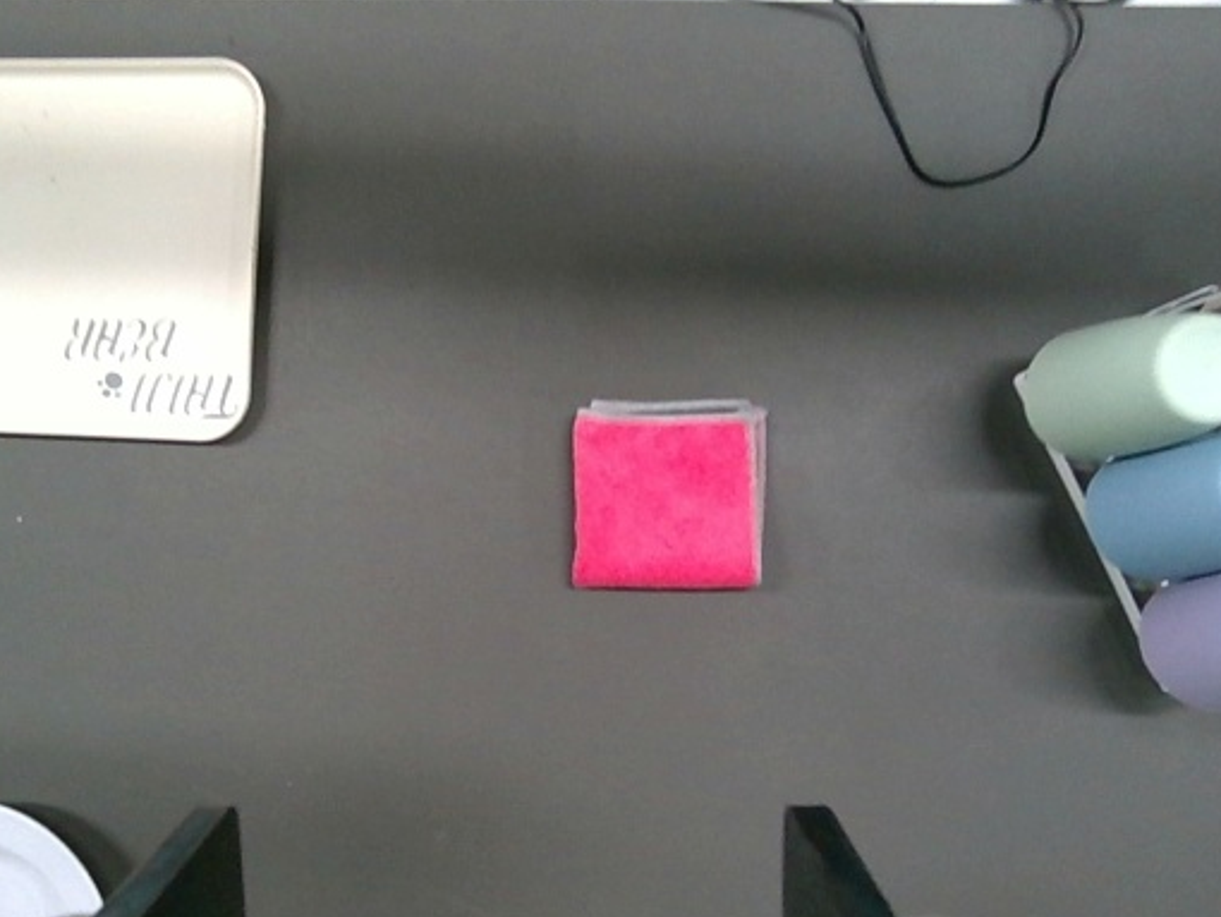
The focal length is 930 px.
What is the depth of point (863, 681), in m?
0.601
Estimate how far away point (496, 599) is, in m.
0.628
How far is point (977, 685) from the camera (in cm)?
59.3
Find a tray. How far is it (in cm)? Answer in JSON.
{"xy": [17, 238], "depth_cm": 66.8}
